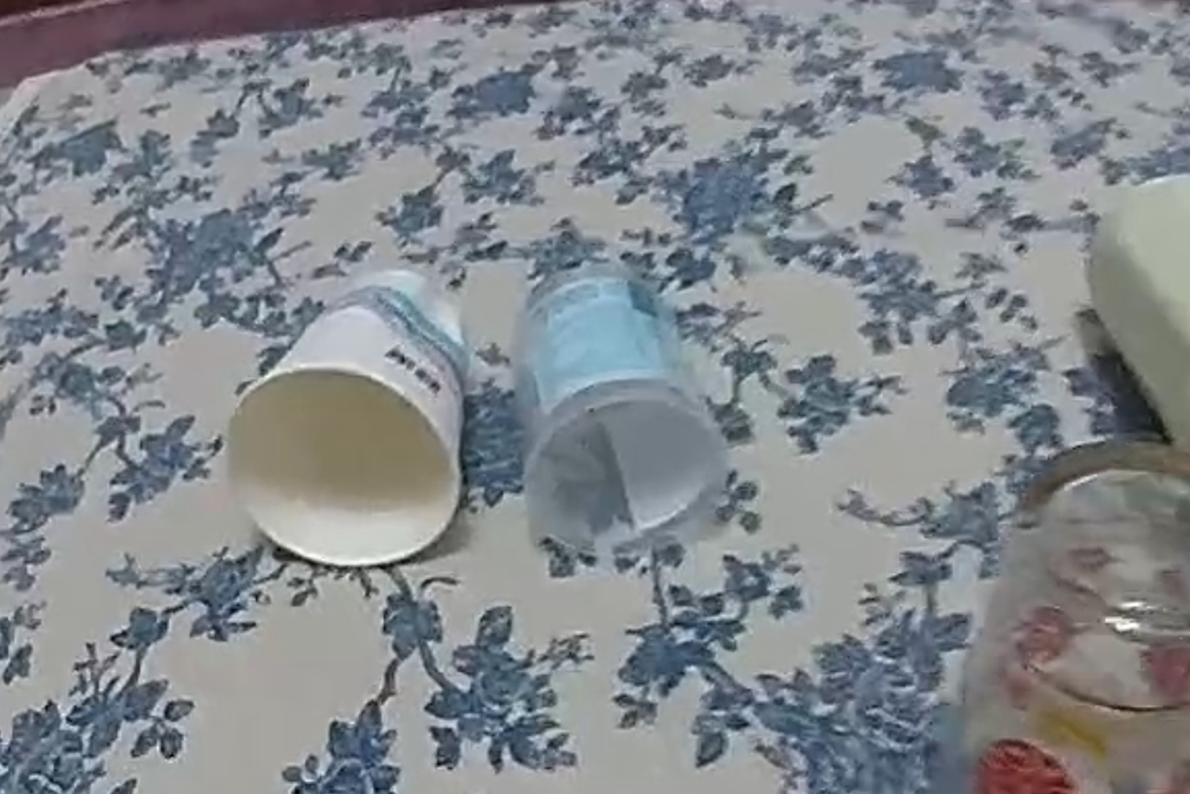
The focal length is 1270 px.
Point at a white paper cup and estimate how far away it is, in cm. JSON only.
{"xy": [343, 444], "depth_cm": 36.2}
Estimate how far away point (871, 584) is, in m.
0.37
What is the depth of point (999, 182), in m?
0.56
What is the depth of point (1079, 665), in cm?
22.8
